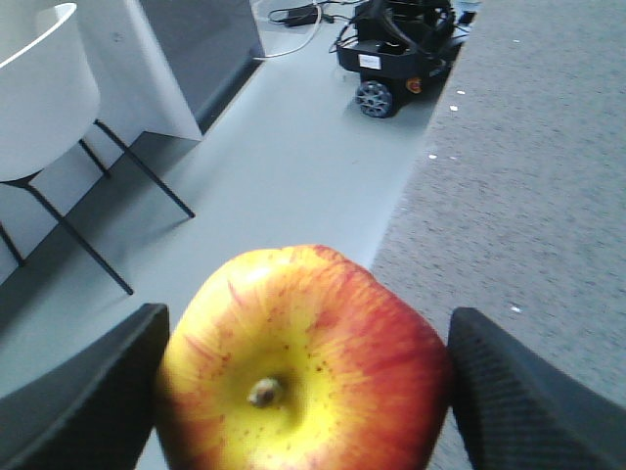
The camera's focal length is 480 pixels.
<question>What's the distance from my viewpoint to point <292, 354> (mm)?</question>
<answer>104 mm</answer>
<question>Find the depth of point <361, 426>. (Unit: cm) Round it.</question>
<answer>10 cm</answer>
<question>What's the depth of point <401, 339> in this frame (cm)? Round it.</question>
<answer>10 cm</answer>
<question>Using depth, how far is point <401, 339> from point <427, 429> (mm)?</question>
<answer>18 mm</answer>
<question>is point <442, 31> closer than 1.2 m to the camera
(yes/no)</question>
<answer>No</answer>
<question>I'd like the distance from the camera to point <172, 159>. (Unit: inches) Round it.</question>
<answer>80 in</answer>
